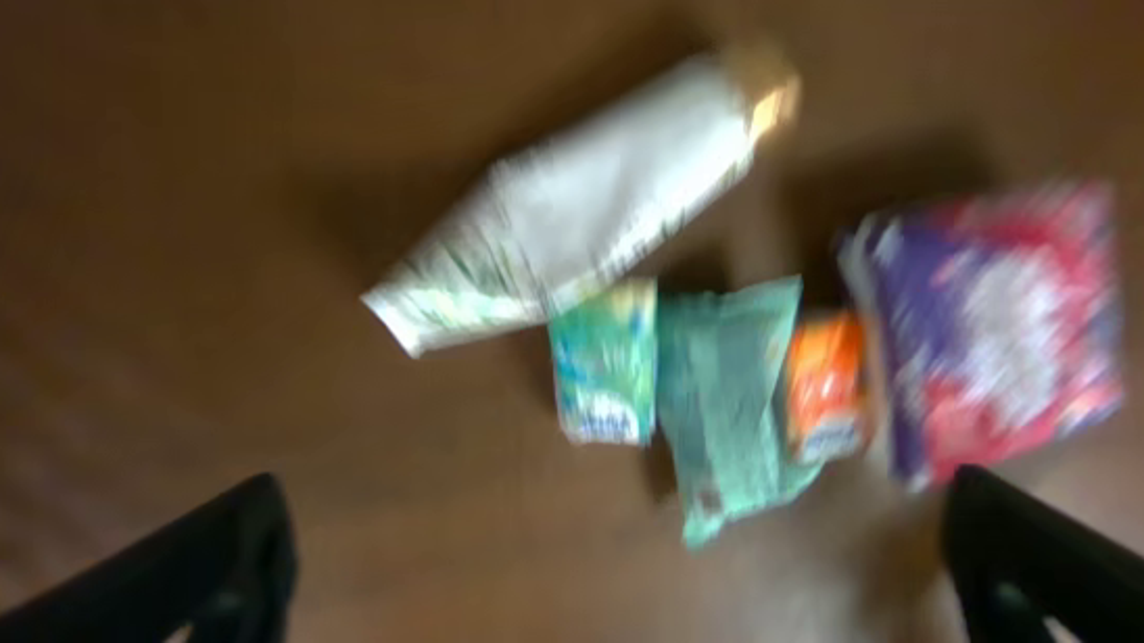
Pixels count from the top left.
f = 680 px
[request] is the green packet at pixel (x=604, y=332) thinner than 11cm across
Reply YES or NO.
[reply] YES
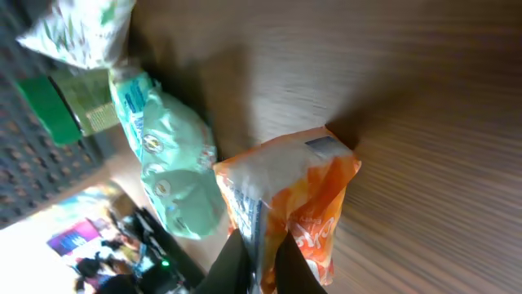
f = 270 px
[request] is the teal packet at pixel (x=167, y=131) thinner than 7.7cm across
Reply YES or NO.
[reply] YES
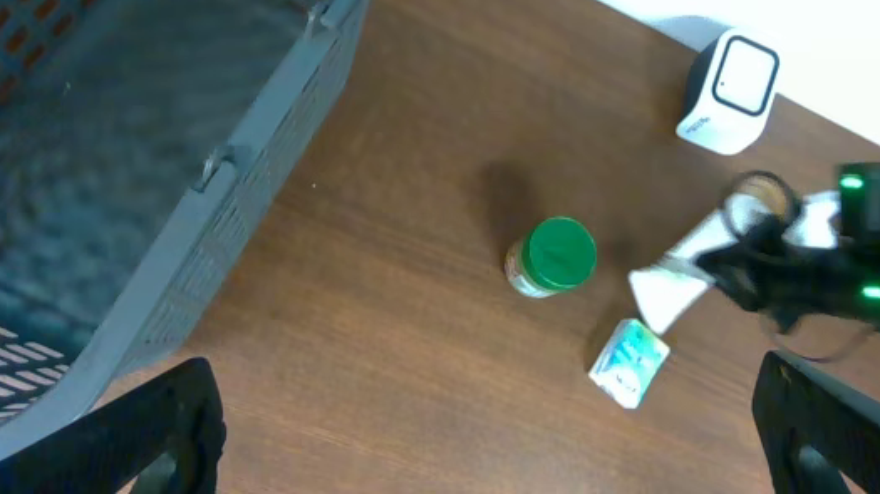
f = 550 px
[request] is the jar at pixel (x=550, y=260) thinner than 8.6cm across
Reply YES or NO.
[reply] YES
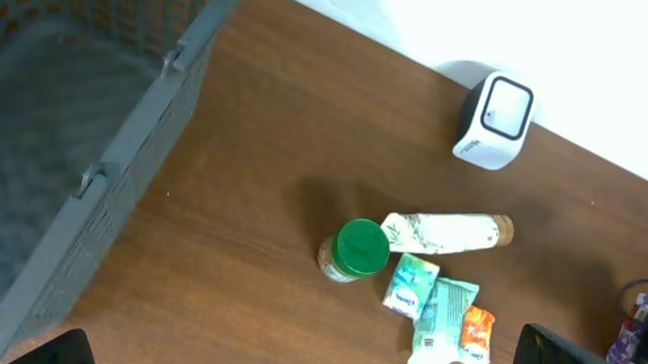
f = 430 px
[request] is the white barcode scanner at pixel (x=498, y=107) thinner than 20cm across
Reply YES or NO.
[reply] YES
